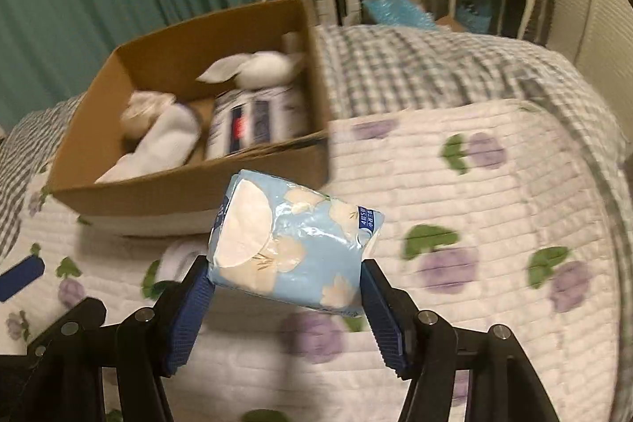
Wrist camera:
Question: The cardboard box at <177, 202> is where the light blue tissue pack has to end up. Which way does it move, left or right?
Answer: left

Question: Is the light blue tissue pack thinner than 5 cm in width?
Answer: no

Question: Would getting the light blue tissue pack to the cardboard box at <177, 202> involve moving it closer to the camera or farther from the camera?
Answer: farther

